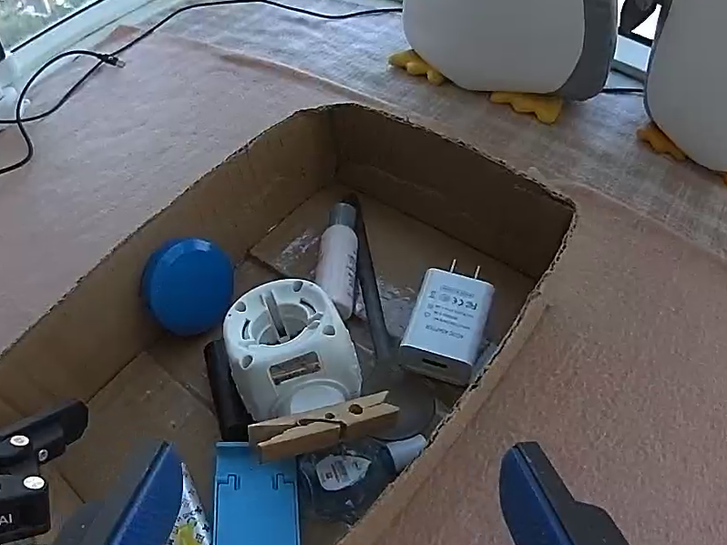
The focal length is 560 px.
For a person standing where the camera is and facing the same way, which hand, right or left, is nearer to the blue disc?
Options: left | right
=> left
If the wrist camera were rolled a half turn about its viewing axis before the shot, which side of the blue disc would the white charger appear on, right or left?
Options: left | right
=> left
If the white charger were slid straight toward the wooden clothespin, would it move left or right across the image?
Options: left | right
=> left
